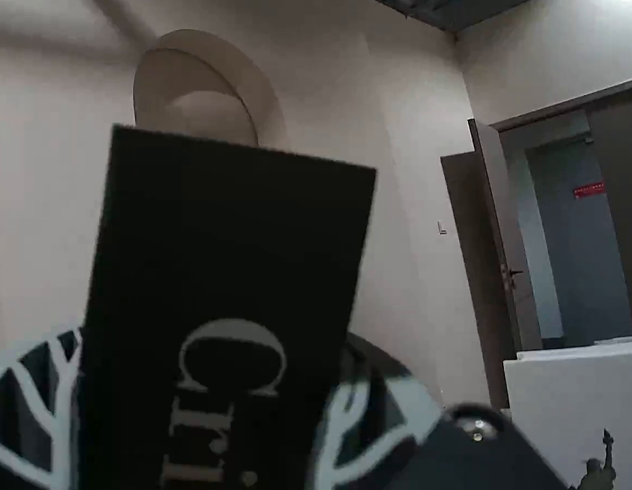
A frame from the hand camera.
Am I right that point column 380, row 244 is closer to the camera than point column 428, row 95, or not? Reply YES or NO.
YES
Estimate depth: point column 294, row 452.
10 cm
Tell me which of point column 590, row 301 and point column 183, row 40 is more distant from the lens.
point column 590, row 301
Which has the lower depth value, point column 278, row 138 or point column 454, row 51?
point column 278, row 138
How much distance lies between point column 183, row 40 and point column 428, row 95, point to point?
241 cm
